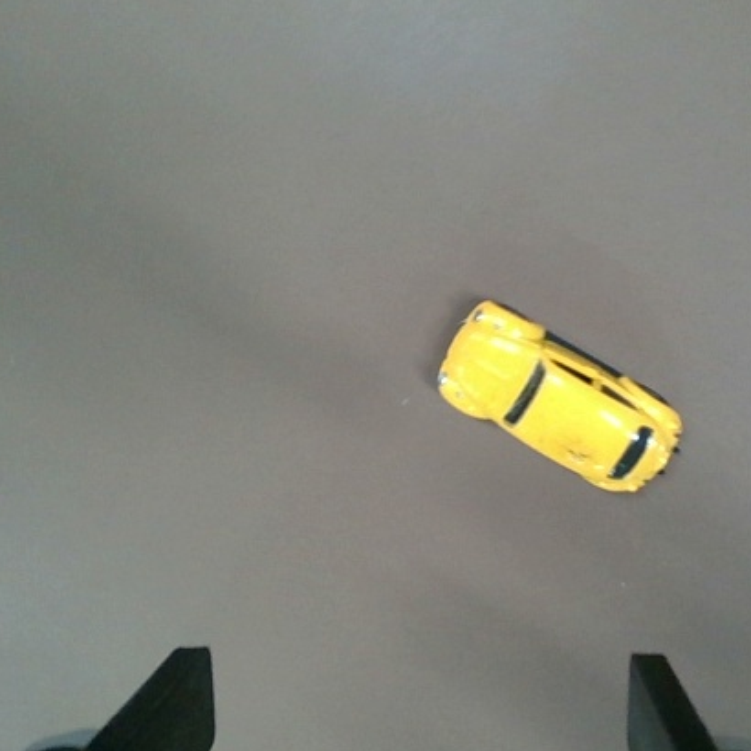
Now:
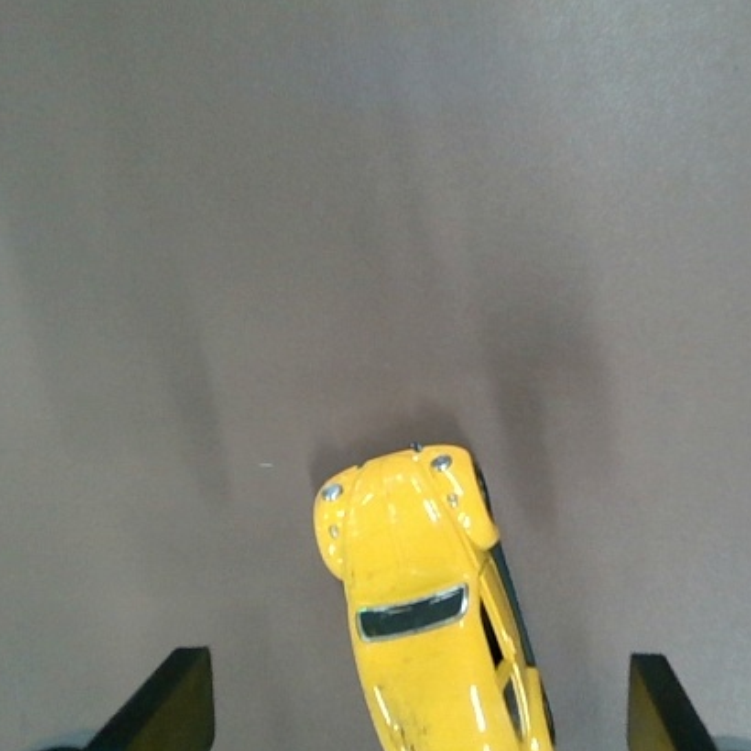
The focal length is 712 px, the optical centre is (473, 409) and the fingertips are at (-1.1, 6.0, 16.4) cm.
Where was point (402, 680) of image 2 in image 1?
[548, 425]
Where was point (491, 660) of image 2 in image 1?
[585, 383]
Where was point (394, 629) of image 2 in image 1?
[523, 408]
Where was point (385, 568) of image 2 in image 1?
[495, 387]
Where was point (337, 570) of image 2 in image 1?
[476, 411]
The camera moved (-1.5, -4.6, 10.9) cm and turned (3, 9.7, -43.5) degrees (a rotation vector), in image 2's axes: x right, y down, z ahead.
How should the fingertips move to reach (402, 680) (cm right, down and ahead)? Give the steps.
Same point in image 1: (548, 425)
Lens distortion: small
With the camera's turn undone = (548, 425) rotated by (-3, -9.7, 43.5) degrees = (393, 463)
Shift in y = 463 - 680 = -217 px
Pixels from centre = 463 - 409 = 54 px
Depth = (focal length × move down - pixels from centre × move ahead) / shift = (712 × (-4.6) - 54 × 10.9) / (-217) = (-3275.2 - 588.6) / (-217) = -3863.8 / (-217) = 17.8 cm
Right of the camera = (x - centre x) × depth / focal length = (402 - 473) × 17.8 / 712 = -1.8 cm
Down from the camera = (y - centre y) × depth / focal length = (680 - 409) × 17.8 / 712 = 6.8 cm
Offset = (right, down, depth) - fingertips = (-1.8, 6.8, 17.8) - (-1.1, 6.0, 16.4) = (-0.7, 0.8, 1.4) cm
Would the fingertips close on that exact spot? maybe
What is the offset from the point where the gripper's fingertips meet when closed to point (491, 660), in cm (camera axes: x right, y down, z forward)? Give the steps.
Same point in image 1: (585, 383)
Lens distortion: small
With the camera's turn undone = (585, 383) rotated by (-3, -9.7, 43.5) degrees = (449, 457)
Shift in y = 457 - 660 = -203 px
Pixels from centre = 457 - 409 = 48 px
Depth = (focal length × move down - pixels from centre × move ahead) / shift = (712 × (-4.6) - 48 × 10.9) / (-203) = (-3275.2 - 523.2) / (-203) = -3798.4 / (-203) = 18.7 cm
Right of the camera = (x - centre x) × depth / focal length = (491 - 473) × 18.7 / 712 = 0.5 cm
Down from the camera = (y - centre y) × depth / focal length = (660 - 409) × 18.7 / 712 = 6.6 cm
Offset = (right, down, depth) - fingertips = (0.5, 6.6, 18.7) - (-1.1, 6.0, 16.4) = (1.6, 0.6, 2.3) cm
Would the fingertips close on that exact spot? no
